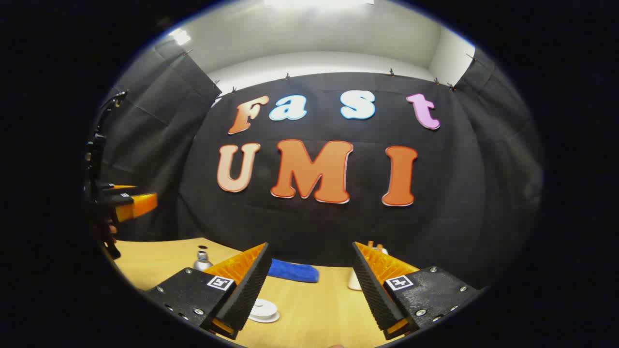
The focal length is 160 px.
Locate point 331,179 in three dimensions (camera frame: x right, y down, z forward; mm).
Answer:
(82, 10, 623)

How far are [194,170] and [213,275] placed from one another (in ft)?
3.381

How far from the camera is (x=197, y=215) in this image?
0.729 m

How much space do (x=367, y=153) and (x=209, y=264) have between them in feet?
2.210

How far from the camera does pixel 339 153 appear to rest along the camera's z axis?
63.3 centimetres

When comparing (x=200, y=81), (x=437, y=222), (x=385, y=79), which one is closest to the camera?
(x=437, y=222)

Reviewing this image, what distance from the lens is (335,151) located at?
0.639 m

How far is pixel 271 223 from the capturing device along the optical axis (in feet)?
2.165

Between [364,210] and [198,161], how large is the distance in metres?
1.024

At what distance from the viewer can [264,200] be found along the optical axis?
68.4 cm

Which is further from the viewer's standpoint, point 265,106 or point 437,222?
point 265,106

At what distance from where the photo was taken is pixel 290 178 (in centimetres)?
67.1

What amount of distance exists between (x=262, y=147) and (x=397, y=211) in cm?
70.8

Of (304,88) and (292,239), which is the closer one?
(292,239)

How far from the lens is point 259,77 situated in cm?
110.1

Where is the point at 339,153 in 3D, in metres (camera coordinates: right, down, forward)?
(0.120, -0.114, 0.633)

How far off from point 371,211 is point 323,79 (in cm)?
92.2

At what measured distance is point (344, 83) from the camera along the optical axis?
0.762m

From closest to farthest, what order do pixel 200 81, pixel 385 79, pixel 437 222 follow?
pixel 437 222 → pixel 385 79 → pixel 200 81

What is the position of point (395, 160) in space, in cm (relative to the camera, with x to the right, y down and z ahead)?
(34.4, -7.7, 56.2)

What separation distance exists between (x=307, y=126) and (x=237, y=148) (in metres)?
0.414

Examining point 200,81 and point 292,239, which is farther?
point 200,81

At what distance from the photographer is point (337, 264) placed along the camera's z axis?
23.26 inches
